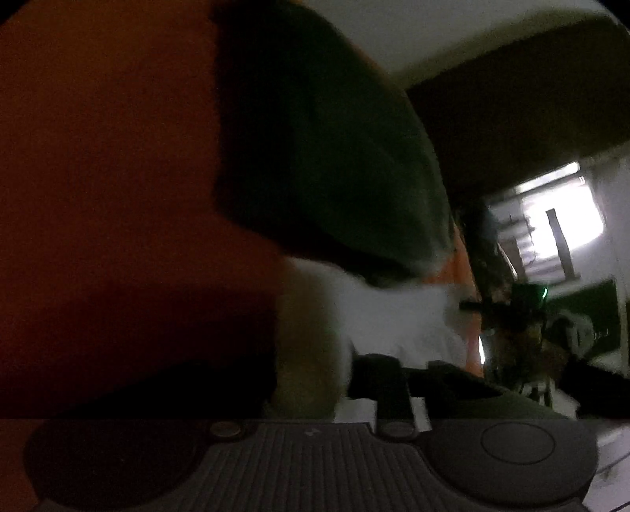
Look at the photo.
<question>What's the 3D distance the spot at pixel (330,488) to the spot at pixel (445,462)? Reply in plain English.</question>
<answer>I'd say 0.9 in.</answer>
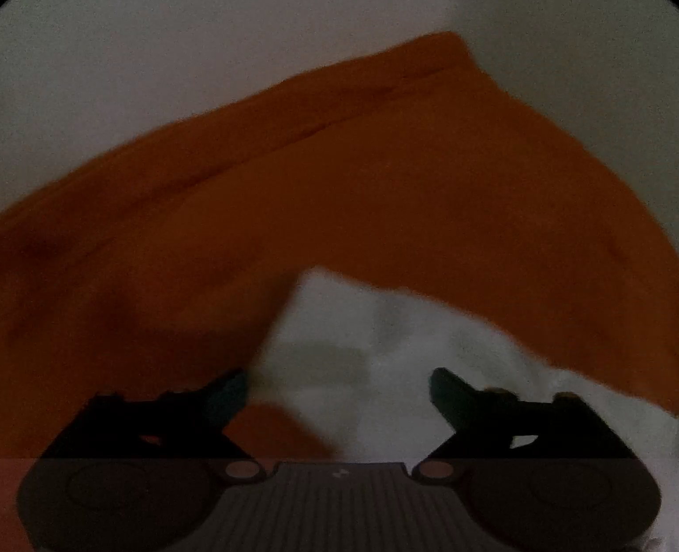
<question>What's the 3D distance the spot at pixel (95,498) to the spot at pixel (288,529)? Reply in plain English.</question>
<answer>I'd say 1.5 in.</answer>
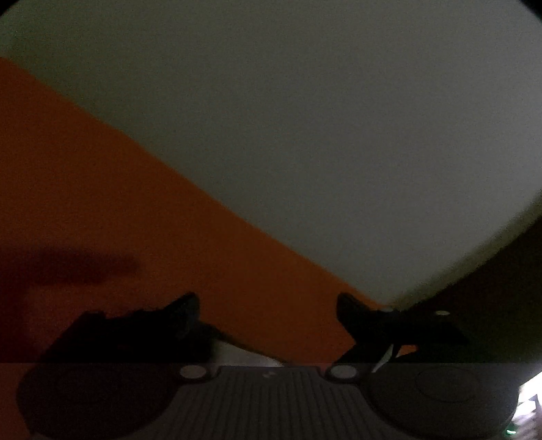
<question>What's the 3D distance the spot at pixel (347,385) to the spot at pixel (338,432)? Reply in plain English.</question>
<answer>I'd say 0.6 in.</answer>
